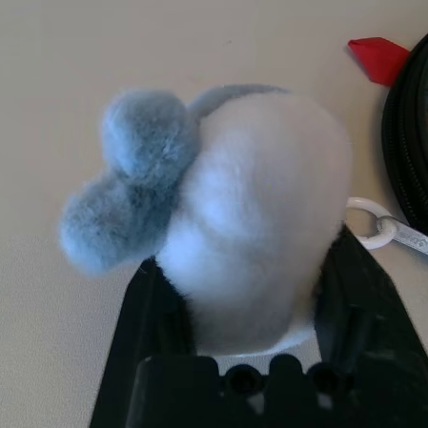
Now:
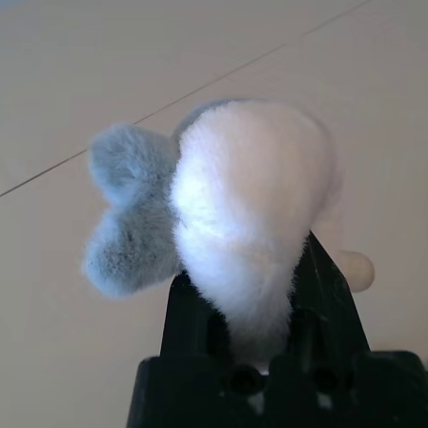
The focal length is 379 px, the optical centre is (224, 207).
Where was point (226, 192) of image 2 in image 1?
moved
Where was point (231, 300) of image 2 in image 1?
moved
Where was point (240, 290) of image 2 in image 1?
moved
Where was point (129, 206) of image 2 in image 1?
moved
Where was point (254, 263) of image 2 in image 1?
moved
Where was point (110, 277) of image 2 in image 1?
moved
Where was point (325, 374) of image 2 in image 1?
on the gripper
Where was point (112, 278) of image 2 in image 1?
moved
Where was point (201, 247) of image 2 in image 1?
moved
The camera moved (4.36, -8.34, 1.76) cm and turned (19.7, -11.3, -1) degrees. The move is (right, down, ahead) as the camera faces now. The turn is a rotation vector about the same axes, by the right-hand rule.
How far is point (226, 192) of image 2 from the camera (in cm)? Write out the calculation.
Same point in image 1: it moved, so can't triangulate
Estimated depth ≈ 8.5 cm
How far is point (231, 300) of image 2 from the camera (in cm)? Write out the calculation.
Same point in image 1: it moved, so can't triangulate
Estimated depth ≈ 8.7 cm
